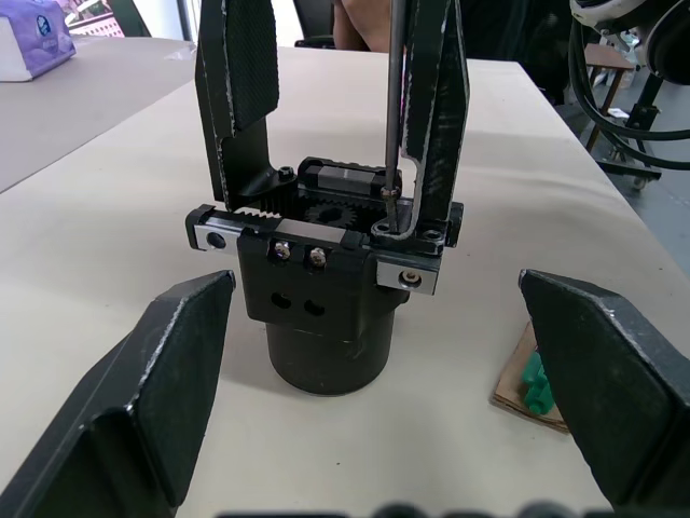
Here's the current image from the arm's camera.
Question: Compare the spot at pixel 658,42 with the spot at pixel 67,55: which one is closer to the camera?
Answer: The spot at pixel 658,42

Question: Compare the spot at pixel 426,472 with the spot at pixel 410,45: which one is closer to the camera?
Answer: The spot at pixel 410,45

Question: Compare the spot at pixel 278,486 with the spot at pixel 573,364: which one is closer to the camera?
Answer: The spot at pixel 573,364

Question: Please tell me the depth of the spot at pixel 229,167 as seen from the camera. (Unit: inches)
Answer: 4.8 inches

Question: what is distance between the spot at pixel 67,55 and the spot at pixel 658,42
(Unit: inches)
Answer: 23.0 inches

